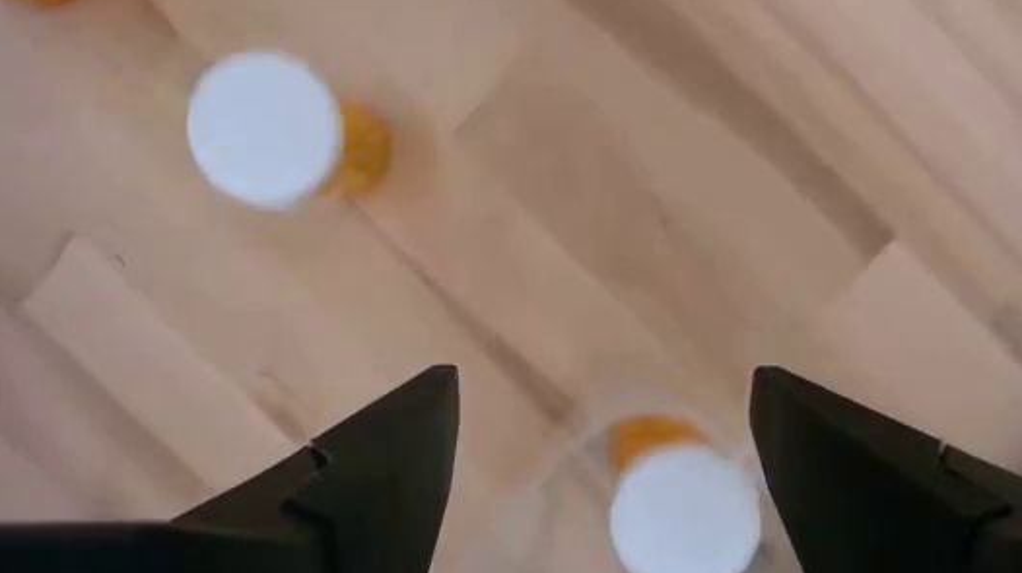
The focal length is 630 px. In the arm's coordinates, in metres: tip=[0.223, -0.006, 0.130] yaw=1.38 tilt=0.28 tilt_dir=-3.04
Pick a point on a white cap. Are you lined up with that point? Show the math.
White cap: at (261, 115)
Going straight down, the gripper lands at: (614, 297)
Error right in the picture ≈ -0.103 m
Error up in the picture ≈ 0.060 m
Picture right, in the arm's axes = (cos(yaw), sin(yaw)) = (cos(1.38), sin(1.38)) = (0.190, 0.982)
Picture up, in the arm's axes = (-sin(yaw), cos(yaw)) = (-0.982, 0.190)
Move = error right × picture right + error up × picture up = -0.103 × (0.190, 0.982) + 0.060 × (-0.982, 0.190) = (-0.078, -0.090) m
Target = tip + move = (0.223, -0.006) + (-0.078, -0.090) = (0.145, -0.096) m
Length of the move = √((-0.078)² + (-0.090)²) = 0.119 m
Lined up (within 0.02 m)? 0.119 ≥ 0.02, so no
